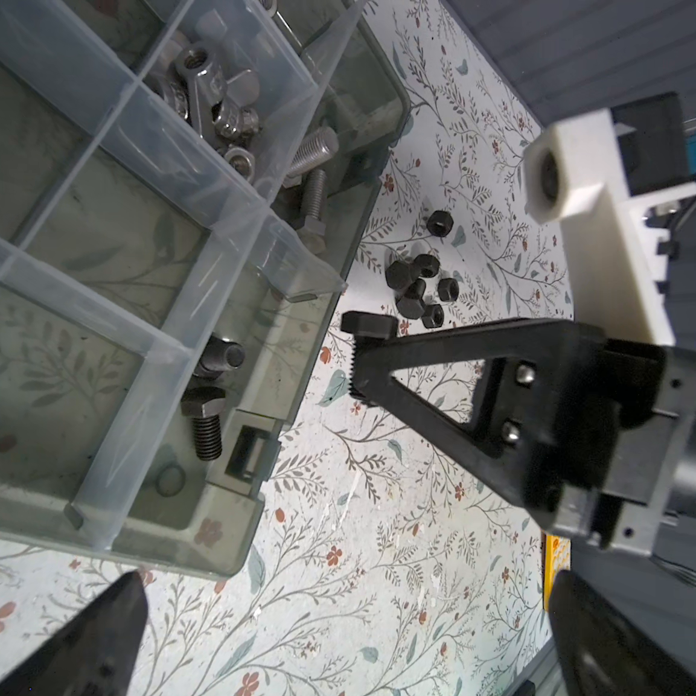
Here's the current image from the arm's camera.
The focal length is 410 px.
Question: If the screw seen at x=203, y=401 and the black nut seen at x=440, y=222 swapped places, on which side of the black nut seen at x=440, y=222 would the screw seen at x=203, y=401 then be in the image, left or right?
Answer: Right.

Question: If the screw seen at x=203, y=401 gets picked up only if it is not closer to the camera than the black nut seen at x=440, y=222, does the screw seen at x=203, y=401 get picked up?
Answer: No.

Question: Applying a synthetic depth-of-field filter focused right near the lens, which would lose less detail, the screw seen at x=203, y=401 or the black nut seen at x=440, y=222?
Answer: The screw.

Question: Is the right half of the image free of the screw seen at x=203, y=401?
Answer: Yes.

